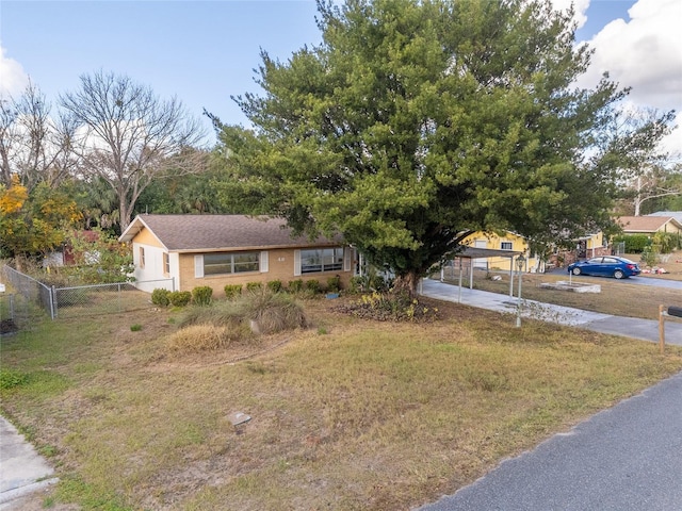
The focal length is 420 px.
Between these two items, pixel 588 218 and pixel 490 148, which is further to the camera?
pixel 588 218

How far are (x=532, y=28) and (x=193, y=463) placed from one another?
12486 millimetres

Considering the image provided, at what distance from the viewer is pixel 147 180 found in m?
31.8

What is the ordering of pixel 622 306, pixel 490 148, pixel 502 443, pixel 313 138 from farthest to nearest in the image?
pixel 622 306, pixel 313 138, pixel 490 148, pixel 502 443

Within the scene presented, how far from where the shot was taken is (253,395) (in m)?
7.09

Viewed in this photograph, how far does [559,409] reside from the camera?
6469 mm

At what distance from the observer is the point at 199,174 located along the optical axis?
3262 centimetres

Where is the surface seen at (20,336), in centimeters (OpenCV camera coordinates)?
(-823, 209, 1081)

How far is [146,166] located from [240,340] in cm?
2557

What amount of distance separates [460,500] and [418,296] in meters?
12.3

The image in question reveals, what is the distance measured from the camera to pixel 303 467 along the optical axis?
4.84 meters

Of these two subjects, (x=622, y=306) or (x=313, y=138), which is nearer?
(x=313, y=138)

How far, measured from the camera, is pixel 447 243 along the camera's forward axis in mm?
14000

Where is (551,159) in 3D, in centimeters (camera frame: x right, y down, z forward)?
(511, -234, 1023)

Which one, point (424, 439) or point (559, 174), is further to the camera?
point (559, 174)

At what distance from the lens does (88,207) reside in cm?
3083

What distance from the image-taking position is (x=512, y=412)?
6359 millimetres

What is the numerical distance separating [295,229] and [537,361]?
28.6ft

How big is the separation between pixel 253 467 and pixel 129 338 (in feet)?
25.0

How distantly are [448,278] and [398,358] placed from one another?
16042 millimetres

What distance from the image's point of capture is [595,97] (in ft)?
36.9

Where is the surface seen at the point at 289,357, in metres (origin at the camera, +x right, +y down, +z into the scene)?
(-1.13, 2.23, 9.23)

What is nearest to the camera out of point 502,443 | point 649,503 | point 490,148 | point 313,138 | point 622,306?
point 649,503
